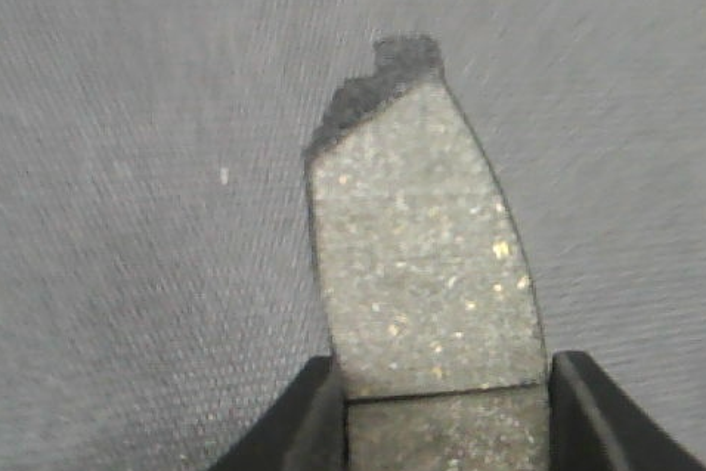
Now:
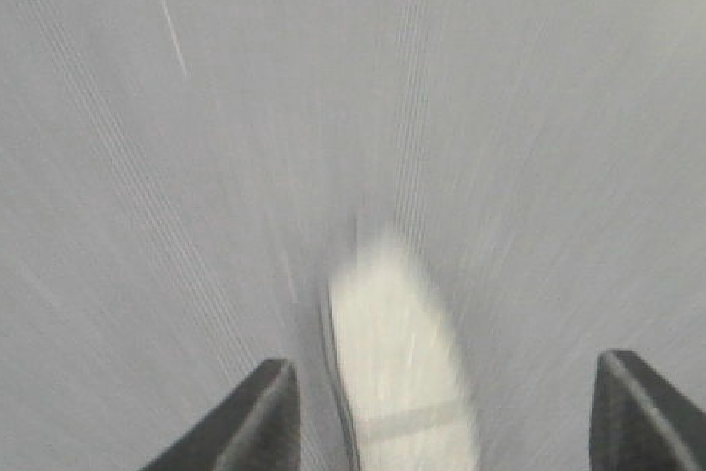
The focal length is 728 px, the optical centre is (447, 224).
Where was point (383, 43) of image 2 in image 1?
out of view
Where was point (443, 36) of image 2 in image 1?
out of view
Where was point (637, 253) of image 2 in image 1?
[703, 141]
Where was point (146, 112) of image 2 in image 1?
out of view
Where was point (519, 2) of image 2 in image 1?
out of view
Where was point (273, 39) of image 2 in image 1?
out of view
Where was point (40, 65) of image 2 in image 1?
out of view
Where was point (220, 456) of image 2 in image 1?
on the gripper
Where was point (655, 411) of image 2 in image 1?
on the gripper
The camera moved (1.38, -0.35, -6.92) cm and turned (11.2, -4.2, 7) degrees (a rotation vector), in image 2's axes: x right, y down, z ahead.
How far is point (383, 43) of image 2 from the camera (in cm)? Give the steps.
In image 1: out of view, so can't triangulate
Depth by eye ≈ 26.1 cm
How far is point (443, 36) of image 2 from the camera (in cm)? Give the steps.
In image 1: out of view, so can't triangulate
Depth by eye ≈ 26.6 cm
